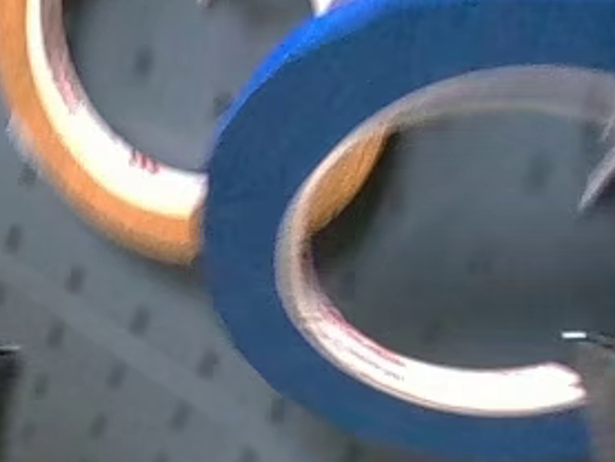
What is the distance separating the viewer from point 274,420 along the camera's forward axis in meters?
0.244

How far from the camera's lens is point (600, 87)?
14.4 centimetres

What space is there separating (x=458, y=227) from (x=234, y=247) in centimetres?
5.4

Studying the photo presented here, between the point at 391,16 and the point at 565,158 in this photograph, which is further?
the point at 565,158

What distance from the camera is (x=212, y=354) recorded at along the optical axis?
243 millimetres

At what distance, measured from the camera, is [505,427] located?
0.196 metres

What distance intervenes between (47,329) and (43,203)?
0.042 meters

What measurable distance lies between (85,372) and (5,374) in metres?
0.175

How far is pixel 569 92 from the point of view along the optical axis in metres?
0.146

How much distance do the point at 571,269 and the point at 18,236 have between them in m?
0.154

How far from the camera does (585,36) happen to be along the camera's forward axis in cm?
13.8

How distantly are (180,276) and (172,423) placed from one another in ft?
0.165

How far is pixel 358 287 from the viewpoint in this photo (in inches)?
8.58

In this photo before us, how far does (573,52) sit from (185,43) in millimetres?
100

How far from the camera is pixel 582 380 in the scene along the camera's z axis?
10.9cm

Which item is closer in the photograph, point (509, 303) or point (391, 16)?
point (391, 16)

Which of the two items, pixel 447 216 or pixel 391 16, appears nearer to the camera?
pixel 391 16

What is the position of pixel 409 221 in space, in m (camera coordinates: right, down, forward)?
(0.023, -0.002, 0.207)

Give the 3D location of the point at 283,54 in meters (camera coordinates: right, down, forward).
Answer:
(-0.005, -0.030, 0.152)

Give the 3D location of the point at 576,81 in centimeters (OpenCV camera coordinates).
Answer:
(4.1, -2.3, 14.4)

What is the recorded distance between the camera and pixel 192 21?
8.14 inches
